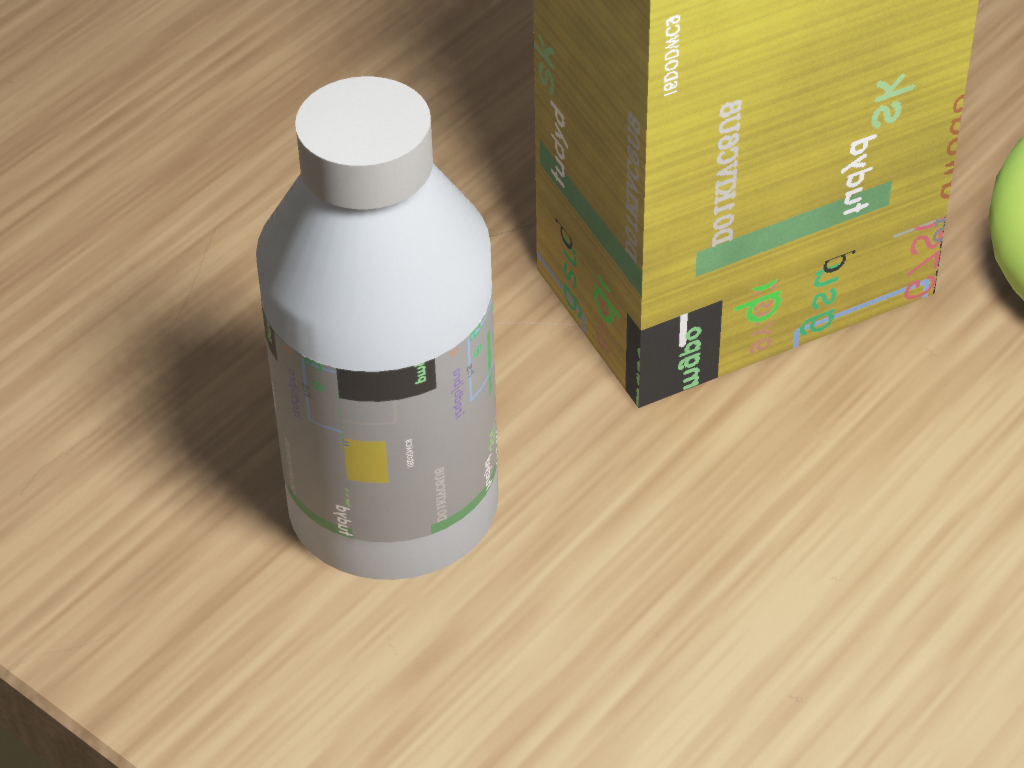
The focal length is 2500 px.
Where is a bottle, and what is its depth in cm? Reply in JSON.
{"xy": [380, 339], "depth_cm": 56.6}
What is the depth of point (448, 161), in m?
0.737
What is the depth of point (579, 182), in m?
0.649
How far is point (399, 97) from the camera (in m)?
0.559
